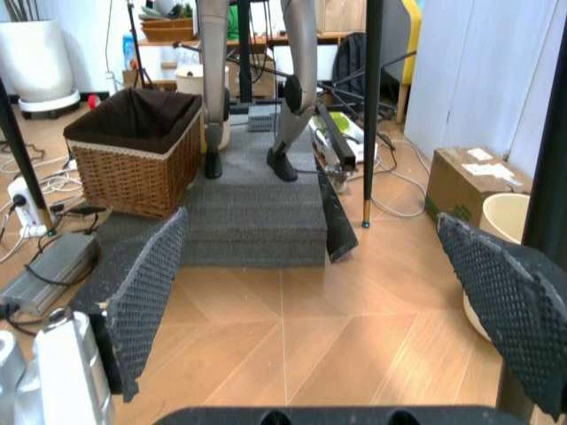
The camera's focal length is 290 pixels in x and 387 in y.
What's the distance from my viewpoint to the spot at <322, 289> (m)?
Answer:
0.947
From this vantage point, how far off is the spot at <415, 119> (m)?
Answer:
1.825
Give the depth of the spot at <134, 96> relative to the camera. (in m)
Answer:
1.269
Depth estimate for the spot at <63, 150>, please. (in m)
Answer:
1.853
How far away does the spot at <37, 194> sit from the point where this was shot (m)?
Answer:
1.116
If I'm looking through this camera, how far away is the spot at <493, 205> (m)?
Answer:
0.801
